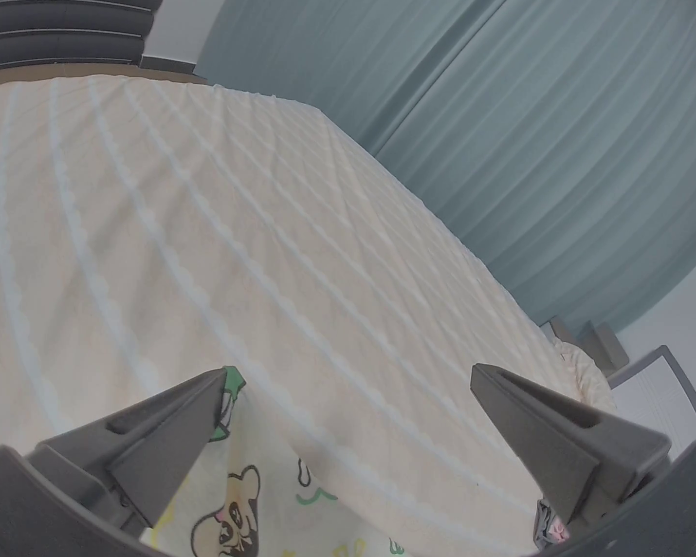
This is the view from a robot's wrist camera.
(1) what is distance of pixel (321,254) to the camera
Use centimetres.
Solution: 36.3
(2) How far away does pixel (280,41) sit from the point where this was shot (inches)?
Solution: 41.5
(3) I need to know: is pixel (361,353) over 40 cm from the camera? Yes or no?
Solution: No.
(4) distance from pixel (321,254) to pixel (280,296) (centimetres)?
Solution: 10.8
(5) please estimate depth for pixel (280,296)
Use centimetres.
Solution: 27.8
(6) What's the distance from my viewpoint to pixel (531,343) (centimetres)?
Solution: 71.4
